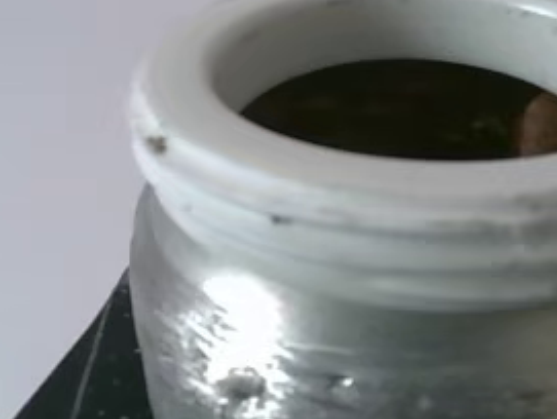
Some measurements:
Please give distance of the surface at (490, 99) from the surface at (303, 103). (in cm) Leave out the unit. 1.6
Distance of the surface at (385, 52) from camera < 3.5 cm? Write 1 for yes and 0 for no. 0
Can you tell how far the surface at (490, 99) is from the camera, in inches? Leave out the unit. 2.7
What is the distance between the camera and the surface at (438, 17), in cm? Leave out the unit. 6.6
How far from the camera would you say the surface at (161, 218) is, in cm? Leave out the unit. 6.0
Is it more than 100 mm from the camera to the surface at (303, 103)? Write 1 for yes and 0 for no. 0
